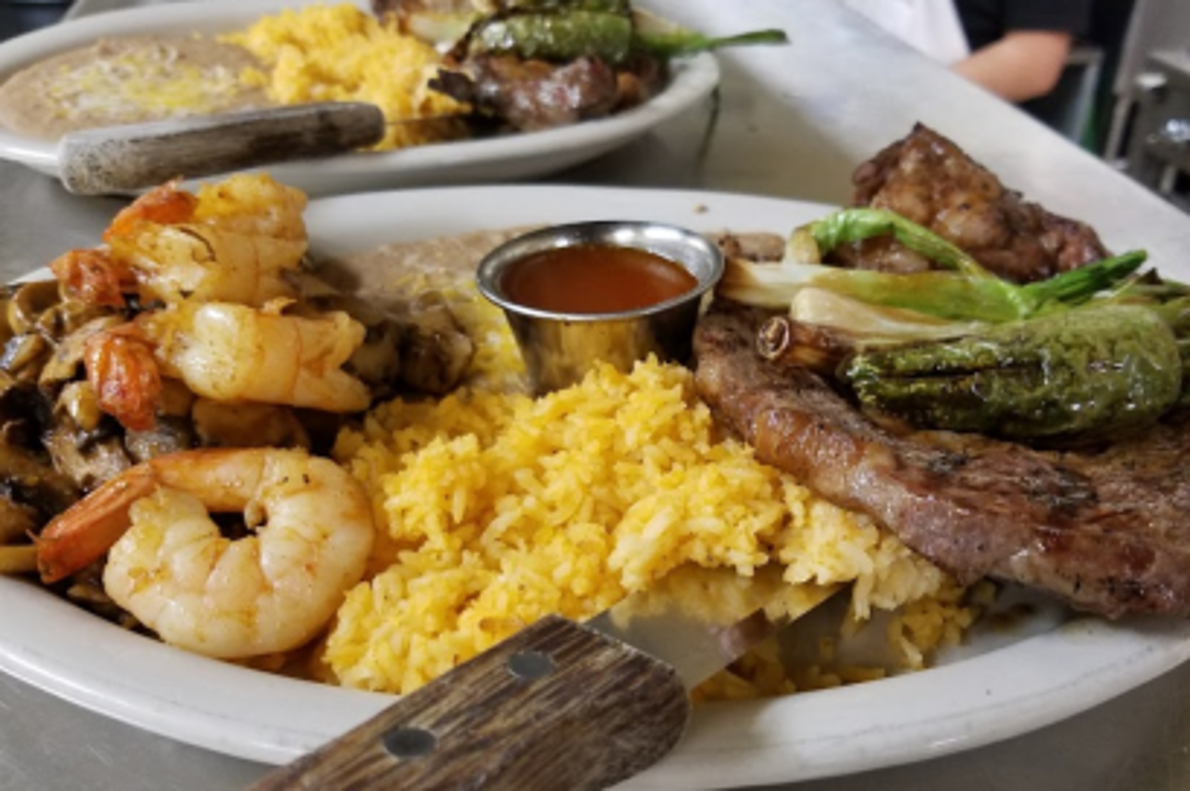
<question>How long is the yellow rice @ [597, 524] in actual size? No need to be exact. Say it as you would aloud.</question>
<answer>fourteen centimetres</answer>
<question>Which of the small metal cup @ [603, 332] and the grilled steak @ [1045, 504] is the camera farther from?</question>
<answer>the small metal cup</answer>
